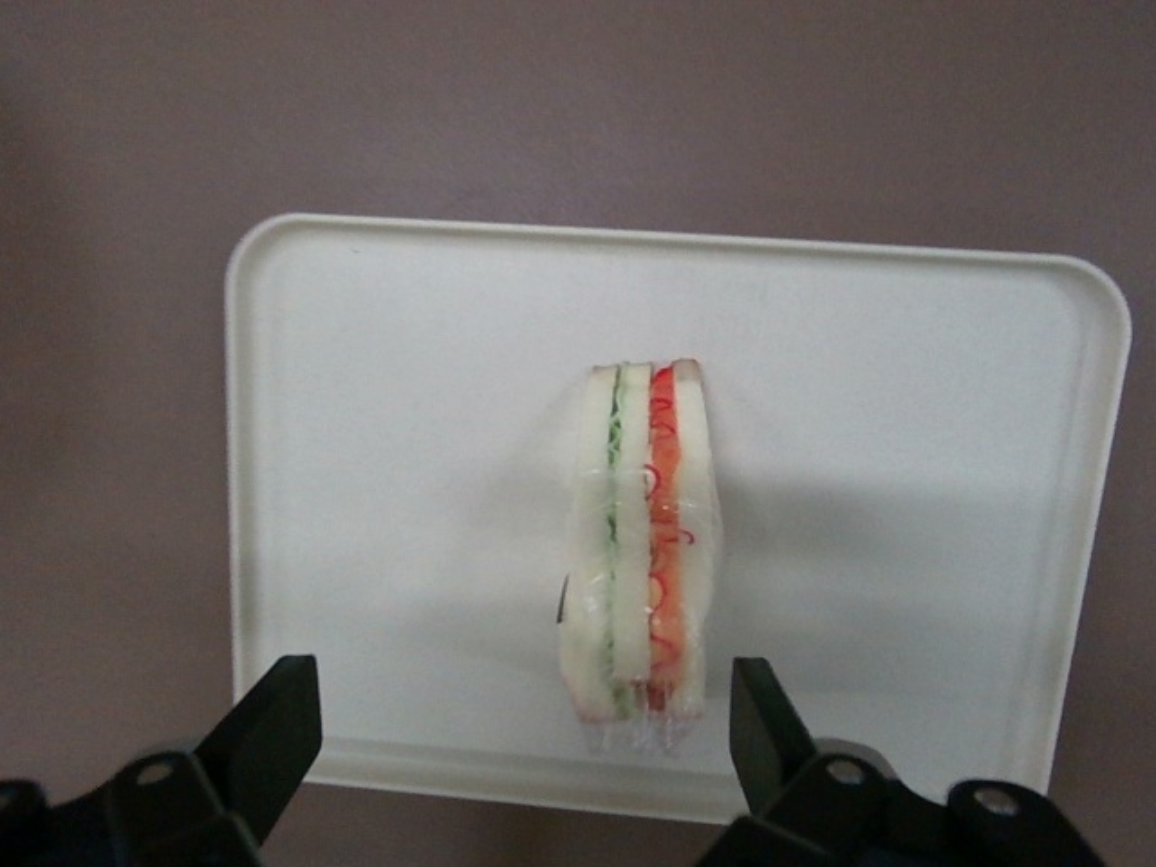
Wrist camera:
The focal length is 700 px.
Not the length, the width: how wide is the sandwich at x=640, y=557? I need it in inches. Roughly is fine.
Somewhere near 2 in.
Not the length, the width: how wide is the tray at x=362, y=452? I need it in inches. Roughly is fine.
Somewhere near 10 in.
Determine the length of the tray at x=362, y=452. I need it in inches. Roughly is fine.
Roughly 15 in at its longest.
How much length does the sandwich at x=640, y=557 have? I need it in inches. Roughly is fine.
5 in, roughly.
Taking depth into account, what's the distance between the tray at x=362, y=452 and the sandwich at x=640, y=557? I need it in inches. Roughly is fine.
Roughly 6 in in a straight line.
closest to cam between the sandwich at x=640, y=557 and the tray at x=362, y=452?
The sandwich is closer.
